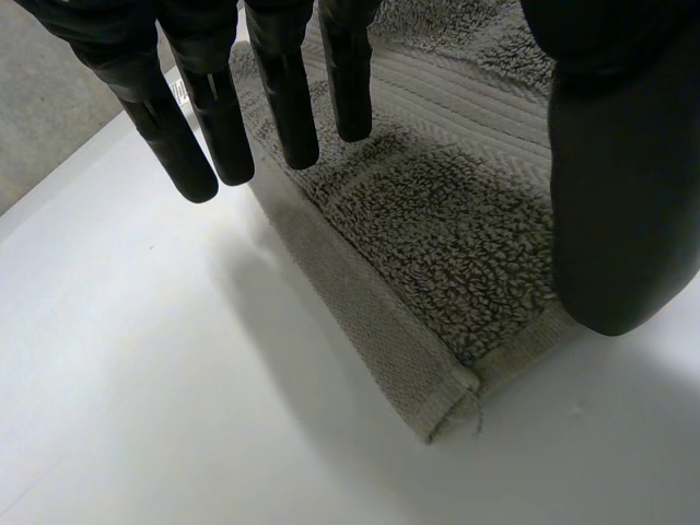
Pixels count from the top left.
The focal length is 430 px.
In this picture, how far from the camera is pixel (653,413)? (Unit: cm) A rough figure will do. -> Roughly 11 centimeters.
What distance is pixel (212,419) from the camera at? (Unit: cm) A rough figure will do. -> Roughly 15 centimeters.
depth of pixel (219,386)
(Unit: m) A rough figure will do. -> Roughly 0.16 meters.
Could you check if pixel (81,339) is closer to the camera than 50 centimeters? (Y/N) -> Y.
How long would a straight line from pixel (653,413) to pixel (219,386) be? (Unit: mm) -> Roughly 137 millimeters.
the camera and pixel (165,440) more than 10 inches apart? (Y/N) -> N.
